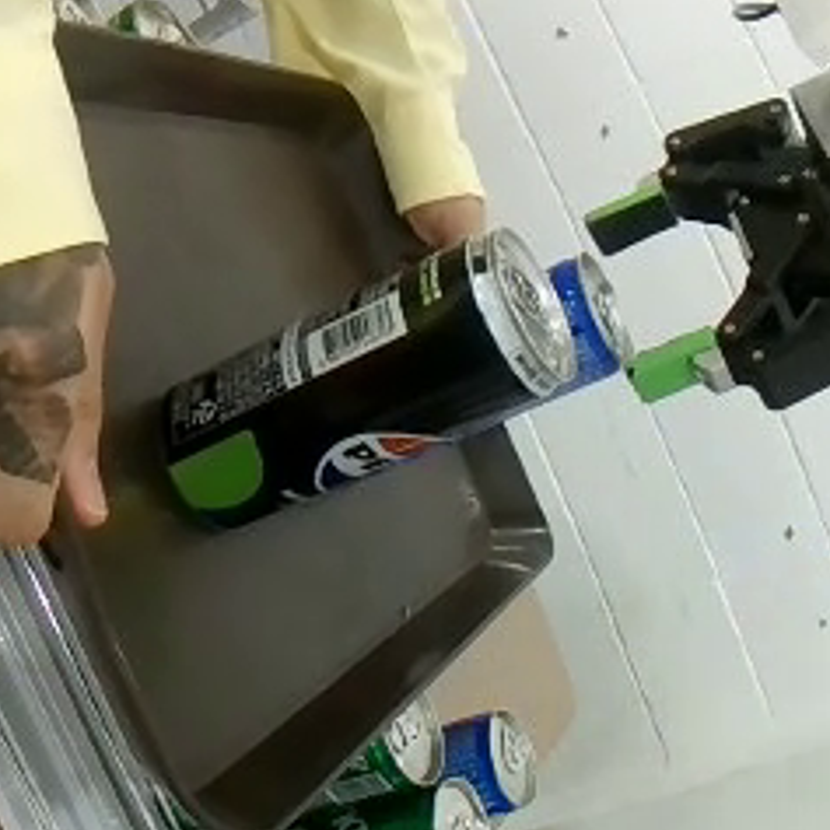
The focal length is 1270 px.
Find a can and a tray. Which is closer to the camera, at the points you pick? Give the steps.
Can: pixel (485, 751), depth ≈ 59.3 cm
Tray: pixel (257, 649), depth ≈ 48.6 cm
Comparison: 48.6 < 59.3
Answer: tray
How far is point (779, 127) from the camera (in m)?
0.482
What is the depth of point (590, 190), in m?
1.876
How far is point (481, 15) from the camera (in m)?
1.861
